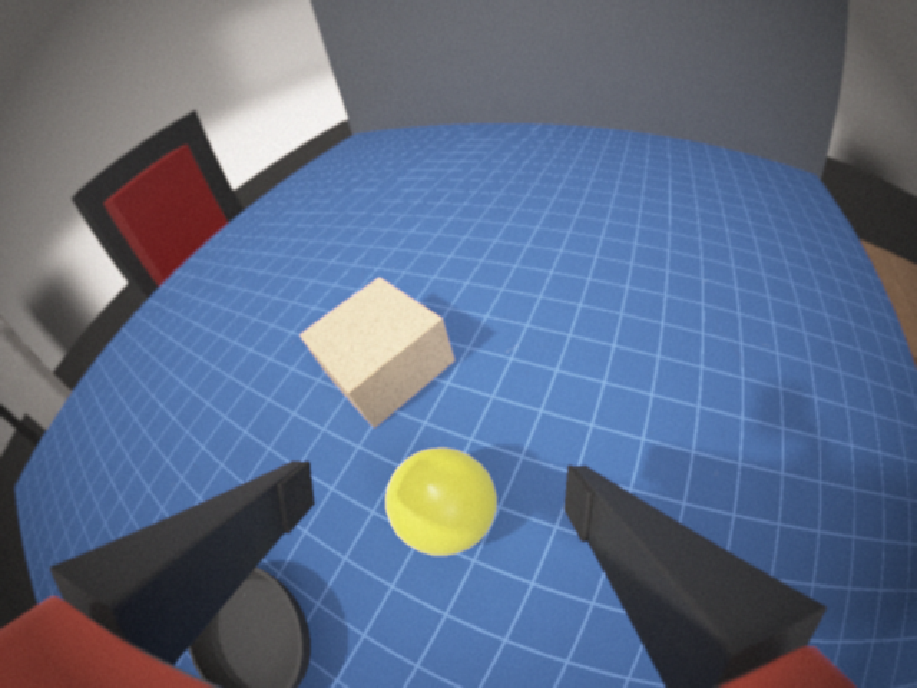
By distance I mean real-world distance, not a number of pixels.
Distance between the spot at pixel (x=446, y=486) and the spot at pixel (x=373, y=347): 10.8 centimeters
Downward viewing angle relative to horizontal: 47°
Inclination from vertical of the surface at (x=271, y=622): 90°
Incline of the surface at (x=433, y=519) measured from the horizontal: 35°
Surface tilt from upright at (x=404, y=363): 0°
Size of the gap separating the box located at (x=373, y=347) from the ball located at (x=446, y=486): 5.4 centimeters
